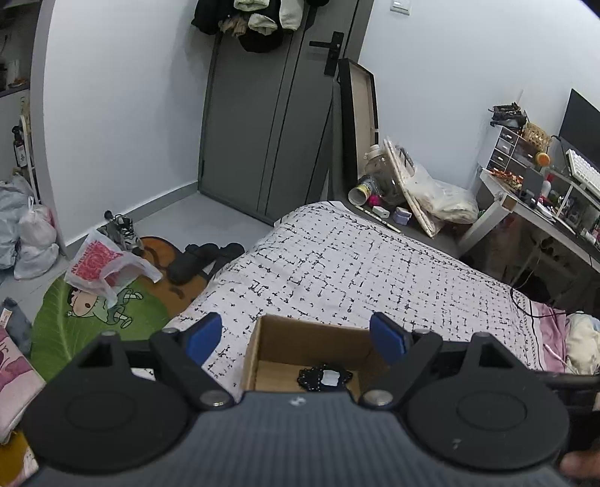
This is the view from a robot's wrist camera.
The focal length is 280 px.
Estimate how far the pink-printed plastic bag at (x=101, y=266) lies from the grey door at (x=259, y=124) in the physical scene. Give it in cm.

96.1 centimeters

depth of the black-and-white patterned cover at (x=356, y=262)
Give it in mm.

563 millimeters

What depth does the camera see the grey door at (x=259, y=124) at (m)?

1.267 meters

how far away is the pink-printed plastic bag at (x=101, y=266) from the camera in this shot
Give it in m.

0.826 meters

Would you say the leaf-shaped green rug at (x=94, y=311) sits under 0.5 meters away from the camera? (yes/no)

no

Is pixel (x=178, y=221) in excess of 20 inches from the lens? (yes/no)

yes

